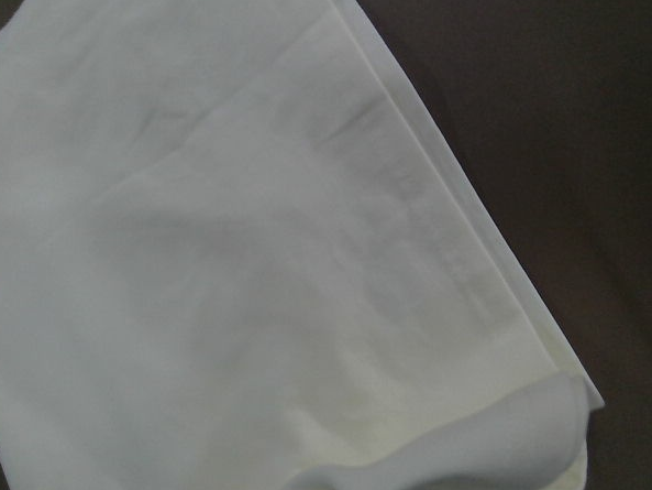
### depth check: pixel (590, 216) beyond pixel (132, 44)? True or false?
false

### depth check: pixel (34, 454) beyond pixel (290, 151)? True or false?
true

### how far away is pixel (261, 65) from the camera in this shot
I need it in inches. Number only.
10.4

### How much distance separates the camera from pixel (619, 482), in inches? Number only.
9.2

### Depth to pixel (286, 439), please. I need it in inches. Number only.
10.4

